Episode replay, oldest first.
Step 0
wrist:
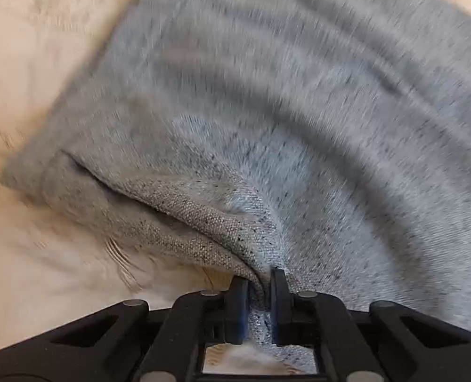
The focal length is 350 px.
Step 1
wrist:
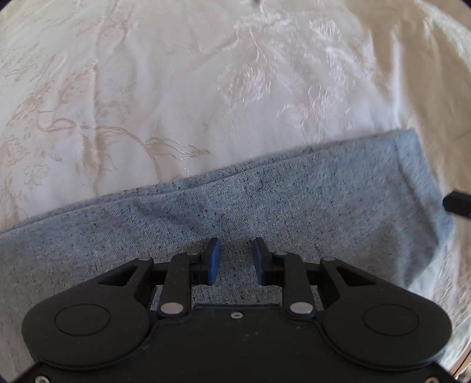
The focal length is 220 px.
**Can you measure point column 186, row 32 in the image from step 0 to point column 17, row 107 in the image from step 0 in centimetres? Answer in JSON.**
{"answer_cm": 14}

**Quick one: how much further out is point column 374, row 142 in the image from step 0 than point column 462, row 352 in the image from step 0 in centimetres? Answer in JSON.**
{"answer_cm": 14}

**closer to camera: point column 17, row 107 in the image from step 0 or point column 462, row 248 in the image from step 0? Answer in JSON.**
{"answer": "point column 462, row 248 in the image from step 0"}

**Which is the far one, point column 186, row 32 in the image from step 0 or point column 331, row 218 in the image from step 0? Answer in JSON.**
{"answer": "point column 186, row 32 in the image from step 0"}

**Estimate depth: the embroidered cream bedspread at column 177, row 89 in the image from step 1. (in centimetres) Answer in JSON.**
{"answer_cm": 16}

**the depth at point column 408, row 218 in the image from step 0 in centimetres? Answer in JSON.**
{"answer_cm": 18}

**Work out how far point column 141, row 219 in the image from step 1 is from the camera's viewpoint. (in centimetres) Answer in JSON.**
{"answer_cm": 13}

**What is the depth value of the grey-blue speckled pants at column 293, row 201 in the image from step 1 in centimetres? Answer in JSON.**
{"answer_cm": 14}

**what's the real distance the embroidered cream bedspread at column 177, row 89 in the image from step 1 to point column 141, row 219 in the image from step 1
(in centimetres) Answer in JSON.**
{"answer_cm": 11}

